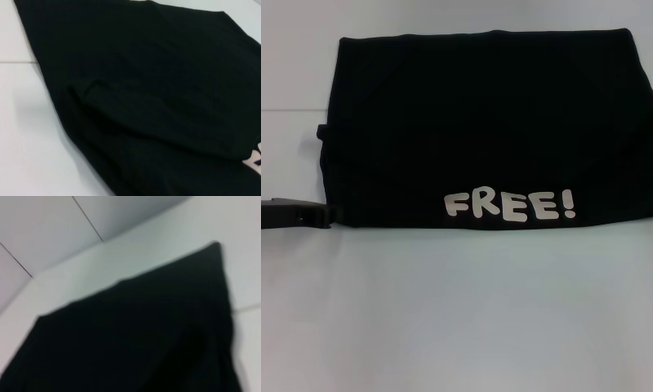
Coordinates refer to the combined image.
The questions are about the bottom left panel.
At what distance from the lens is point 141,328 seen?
0.430m

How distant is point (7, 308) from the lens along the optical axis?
1004mm

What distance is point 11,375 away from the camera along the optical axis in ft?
1.810

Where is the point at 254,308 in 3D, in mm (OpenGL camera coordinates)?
(165, -18, -340)

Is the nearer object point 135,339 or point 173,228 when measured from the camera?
point 135,339

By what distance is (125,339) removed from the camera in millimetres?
430

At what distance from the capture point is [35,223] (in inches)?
39.51

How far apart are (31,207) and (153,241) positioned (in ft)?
1.759

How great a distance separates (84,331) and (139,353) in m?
0.185

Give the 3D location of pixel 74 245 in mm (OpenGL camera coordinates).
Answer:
(-248, 210, -1051)

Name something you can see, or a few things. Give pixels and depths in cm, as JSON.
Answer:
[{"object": "shirt", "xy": [134, 331], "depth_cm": 43.4}]

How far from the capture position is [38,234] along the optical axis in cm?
103.4

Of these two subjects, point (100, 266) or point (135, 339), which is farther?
point (100, 266)

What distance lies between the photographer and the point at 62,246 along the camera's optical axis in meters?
1.062

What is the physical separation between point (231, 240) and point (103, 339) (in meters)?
0.321

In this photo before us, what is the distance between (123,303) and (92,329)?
0.085m

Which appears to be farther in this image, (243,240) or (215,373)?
(243,240)

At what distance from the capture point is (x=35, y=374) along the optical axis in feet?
1.638
